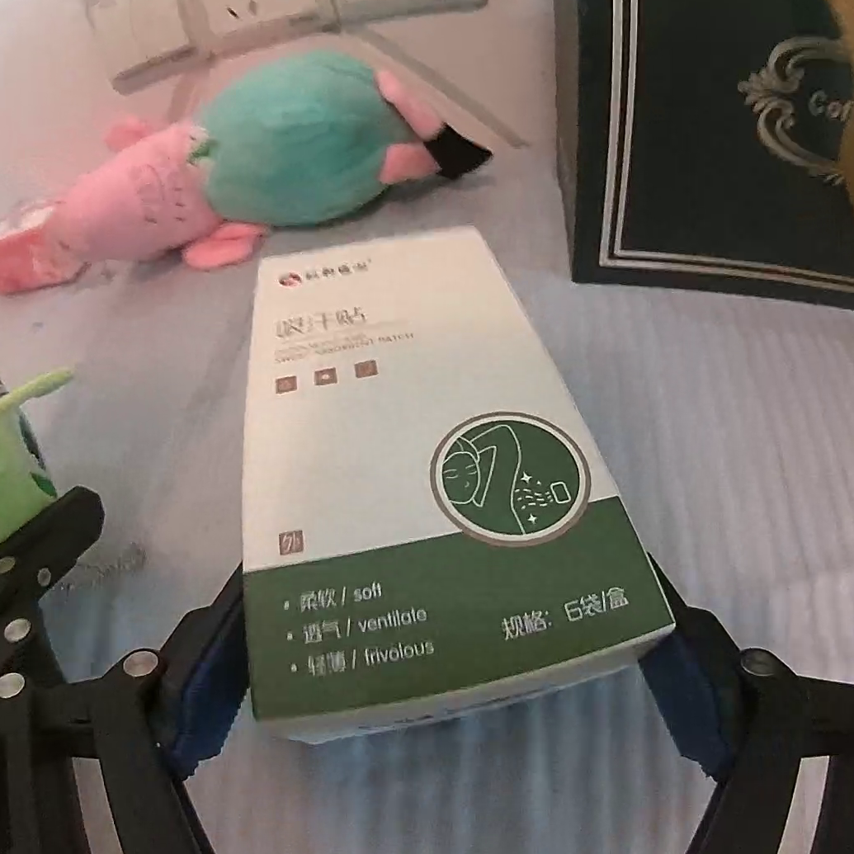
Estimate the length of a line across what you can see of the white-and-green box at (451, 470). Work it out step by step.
Physical size ≈ 7.5 cm
Opposite edges: (242, 510), (595, 443)
Size in pixels = √((595 − 242)² + (510 − 443)²) = 359 px
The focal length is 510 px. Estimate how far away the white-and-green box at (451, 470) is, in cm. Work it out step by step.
Depth = focal length × physical size ÷ size in pixels = 510 × 7.5 ÷ 359 = 10.7 cm
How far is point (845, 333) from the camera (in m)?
0.182
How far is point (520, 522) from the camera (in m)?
0.094
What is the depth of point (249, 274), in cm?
24.7
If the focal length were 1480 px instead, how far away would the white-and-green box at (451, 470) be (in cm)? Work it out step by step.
Depth = focal length × physical size ÷ size in pixels = 1480 × 7.5 ÷ 359 = 30.9 cm
